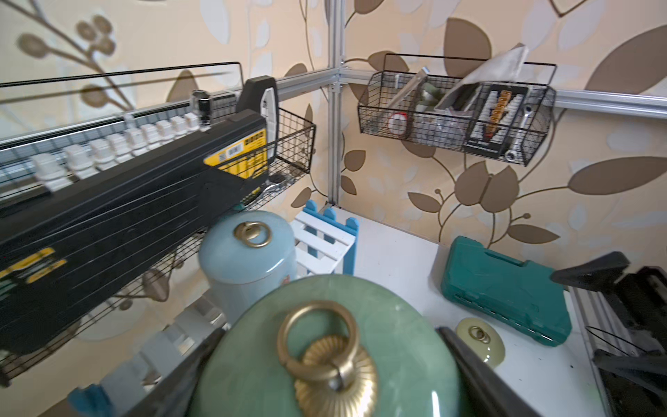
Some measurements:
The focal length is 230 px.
Nearer to camera: the spot at pixel <344, 66>, or the spot at pixel <606, 53>?
The spot at pixel <606, 53>
Can you tell me which is farther away, the spot at pixel <235, 71> or the spot at pixel <108, 156>?
The spot at pixel <235, 71>
I need to know which of the spot at pixel <281, 227> and the spot at pixel <256, 38> is farther from the camera.
The spot at pixel <256, 38>
Compute the depth of the spot at pixel <285, 91> in camera coordinates. In centimetres, please. No need to be exact. Write numbers in words.
Fifty-one centimetres
For the log: distance between the spot at pixel <285, 91> and the spot at pixel <281, 227>, in centimetres? No need to be exact. Write numbers in words.
Thirty-nine centimetres
